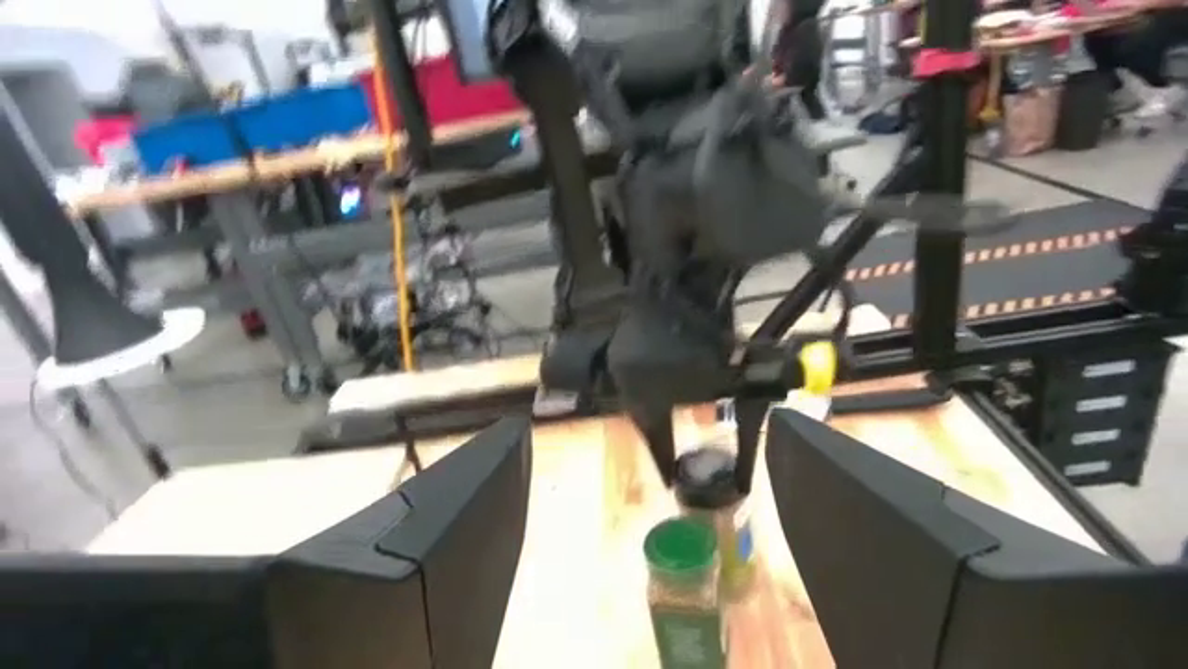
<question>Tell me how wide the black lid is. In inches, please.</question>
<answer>1.4</answer>
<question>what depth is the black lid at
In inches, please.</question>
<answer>14.4</answer>
